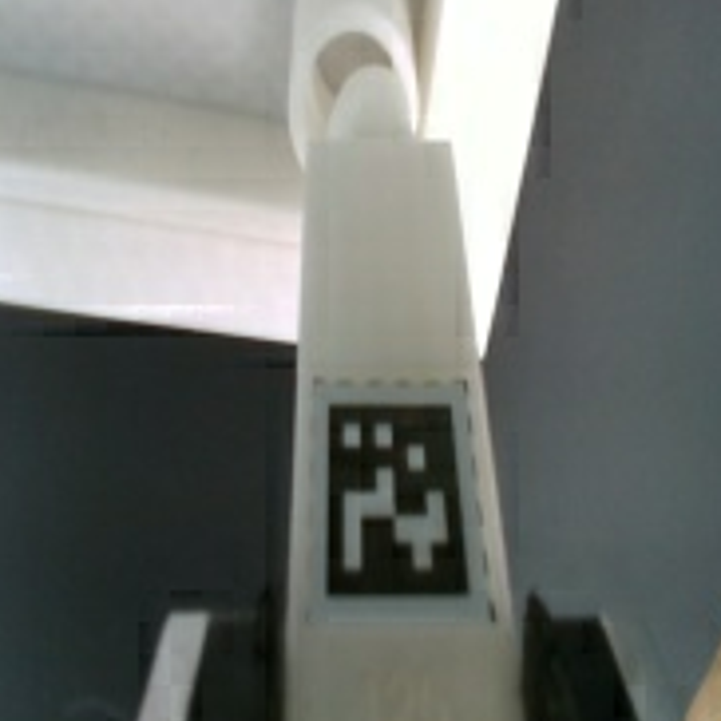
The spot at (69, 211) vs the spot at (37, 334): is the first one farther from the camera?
no
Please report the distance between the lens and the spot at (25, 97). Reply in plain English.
17.7 cm from the camera.
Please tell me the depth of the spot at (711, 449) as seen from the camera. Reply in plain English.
24.8 cm or so.
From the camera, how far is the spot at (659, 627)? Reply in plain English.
The camera is 29.4 cm from the spot at (659, 627).
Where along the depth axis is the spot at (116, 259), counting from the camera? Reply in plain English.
Close to 17.6 cm.
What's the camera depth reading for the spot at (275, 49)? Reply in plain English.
I'd estimate 17.8 cm.
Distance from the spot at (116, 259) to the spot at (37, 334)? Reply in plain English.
Just about 6.3 cm.
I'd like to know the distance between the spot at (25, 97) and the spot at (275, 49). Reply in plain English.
Estimated: 7.0 cm.
